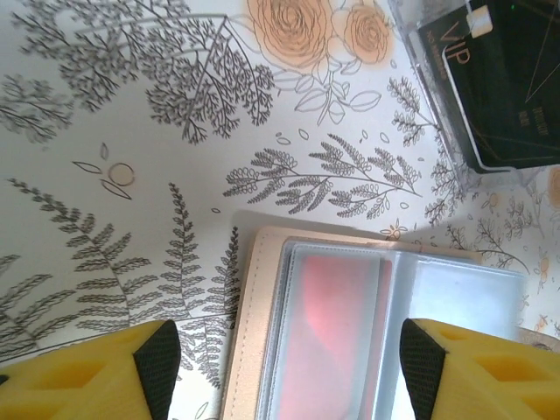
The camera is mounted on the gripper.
am i left of the holder at (249, 332)
Write 1 for yes and 0 for no.
=> 0
what's the in-plane offset to the black VIP card at (499, 79) from the tool tip's line
Answer in a sentence.
=> To face the black VIP card at (499, 79) head-on, the hand should translate 4.0 inches right and 2.3 inches up.
Am I, at my fingertips, closer than 2 inches to the red card at (337, 332)? Write 1 for yes and 0 for no.
=> 0
